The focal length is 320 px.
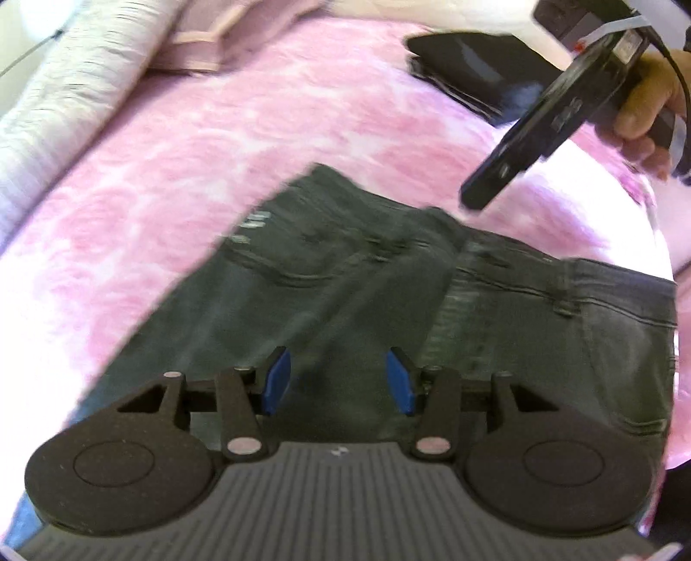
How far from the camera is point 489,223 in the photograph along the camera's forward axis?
0.26 metres

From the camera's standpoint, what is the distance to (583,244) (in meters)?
0.25

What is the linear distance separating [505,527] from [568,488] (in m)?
0.02

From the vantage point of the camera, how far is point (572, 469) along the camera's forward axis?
0.159ft

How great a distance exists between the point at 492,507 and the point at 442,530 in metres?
0.01

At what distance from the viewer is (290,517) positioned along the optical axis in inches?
1.78

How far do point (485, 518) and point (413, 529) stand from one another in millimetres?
14

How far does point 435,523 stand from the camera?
0.142 ft

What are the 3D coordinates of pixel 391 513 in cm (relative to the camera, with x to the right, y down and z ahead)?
(0.9, 4.1, 4.6)

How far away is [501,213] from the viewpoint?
0.27m

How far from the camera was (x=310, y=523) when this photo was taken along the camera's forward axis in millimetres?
44

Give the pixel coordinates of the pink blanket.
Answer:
(216, 151)

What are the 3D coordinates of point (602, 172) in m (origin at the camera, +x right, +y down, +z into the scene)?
(0.358, -0.155, 0.316)

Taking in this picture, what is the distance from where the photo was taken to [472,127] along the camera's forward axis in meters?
0.35
